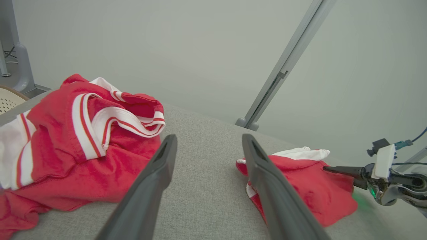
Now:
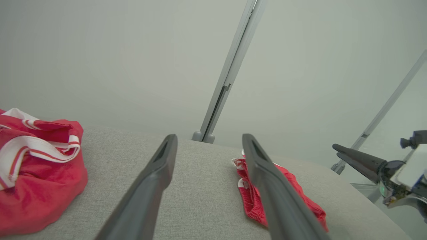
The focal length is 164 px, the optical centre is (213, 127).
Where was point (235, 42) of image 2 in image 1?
[302, 23]
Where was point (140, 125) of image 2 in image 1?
[188, 104]
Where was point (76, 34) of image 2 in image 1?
[140, 7]
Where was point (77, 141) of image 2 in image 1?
[162, 118]
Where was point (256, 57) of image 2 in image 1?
[324, 42]
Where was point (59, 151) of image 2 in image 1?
[143, 126]
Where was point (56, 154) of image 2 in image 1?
[141, 128]
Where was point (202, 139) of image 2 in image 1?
[245, 126]
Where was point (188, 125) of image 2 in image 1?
[235, 110]
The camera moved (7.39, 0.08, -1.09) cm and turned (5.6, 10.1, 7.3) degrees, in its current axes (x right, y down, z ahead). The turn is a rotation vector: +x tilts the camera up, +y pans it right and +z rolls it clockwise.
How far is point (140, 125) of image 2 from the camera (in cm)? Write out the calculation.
Match in image 1: (188, 104)
Lens distortion: small
Corrected for the turn = (188, 104) rotated by (-5.6, -10.1, -7.3) degrees = (156, 125)
Disparity in x = 156 - 140 = 16 px
Pixels from centre = 156 - 213 = -57 px
Depth = (focal length * move right - pixels from centre * move ahead) / disparity = (164 * 7.39 - (-57) * (-1.09)) / 16 = (1211.96 - 62.13) / 16 = 1149.83 / 16 = 71.9 cm
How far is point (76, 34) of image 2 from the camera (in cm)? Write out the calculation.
Match in image 1: (140, 7)
Lens distortion: too large to triangulate
Depth by eye ≈ 51.2 cm
